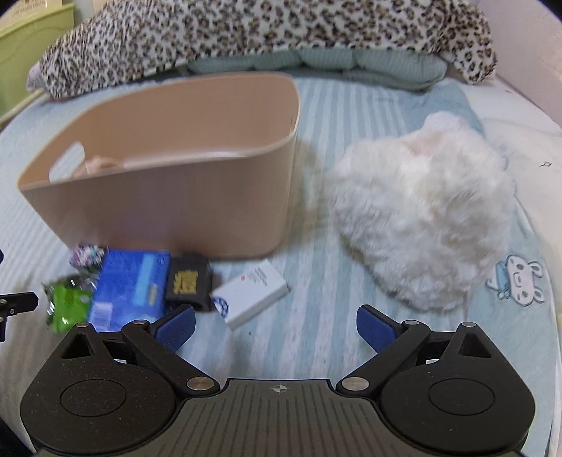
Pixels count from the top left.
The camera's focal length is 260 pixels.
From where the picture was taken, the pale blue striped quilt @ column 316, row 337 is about 8 inches away.
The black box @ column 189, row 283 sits 8 inches from the camera.
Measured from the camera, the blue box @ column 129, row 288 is 7 inches away.
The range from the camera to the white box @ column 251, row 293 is 8 inches.
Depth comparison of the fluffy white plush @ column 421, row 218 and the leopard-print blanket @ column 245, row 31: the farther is the leopard-print blanket.
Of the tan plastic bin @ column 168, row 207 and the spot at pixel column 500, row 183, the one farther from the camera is the tan plastic bin @ column 168, row 207.
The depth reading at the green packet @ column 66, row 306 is 7 inches.
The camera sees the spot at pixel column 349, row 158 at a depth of 8 inches.
